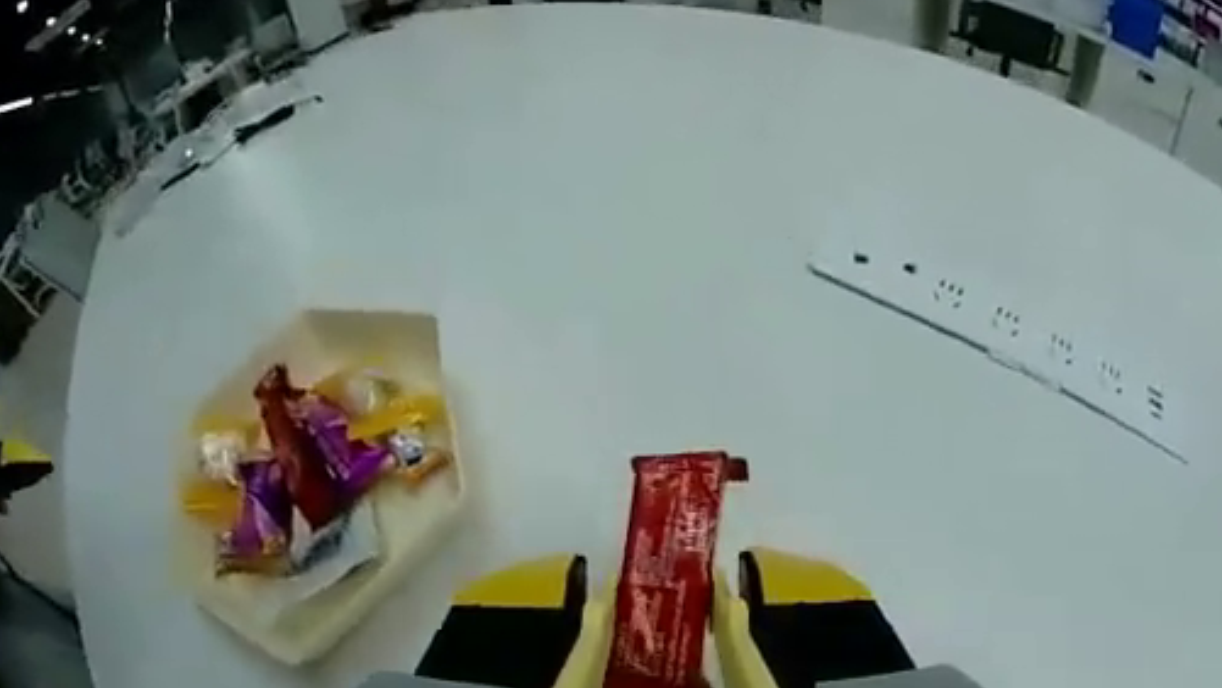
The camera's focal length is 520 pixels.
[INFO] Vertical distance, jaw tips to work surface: 0.080 meters
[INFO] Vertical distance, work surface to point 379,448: 0.018 meters
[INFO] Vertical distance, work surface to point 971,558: 0.000 meters
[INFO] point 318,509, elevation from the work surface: 0.019 meters
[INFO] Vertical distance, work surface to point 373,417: 0.027 meters
